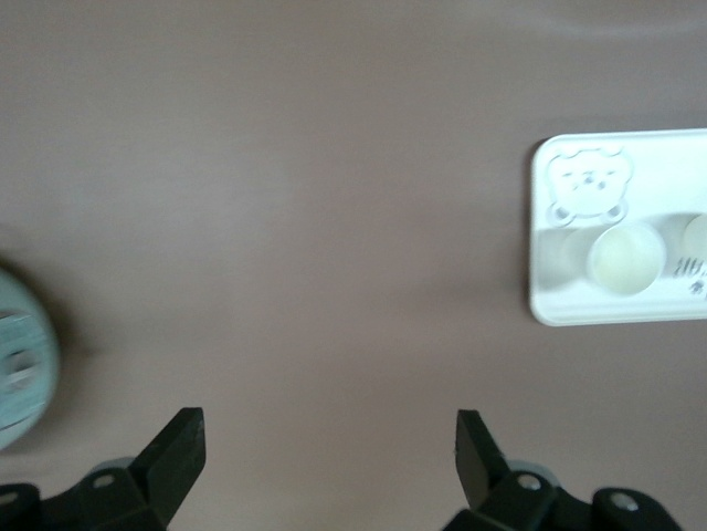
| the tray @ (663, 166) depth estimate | 494 millimetres |
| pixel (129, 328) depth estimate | 520 millimetres |
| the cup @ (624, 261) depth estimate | 479 millimetres |
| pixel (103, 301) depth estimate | 515 millimetres |
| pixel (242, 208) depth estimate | 500 millimetres |
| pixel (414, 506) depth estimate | 558 millimetres |
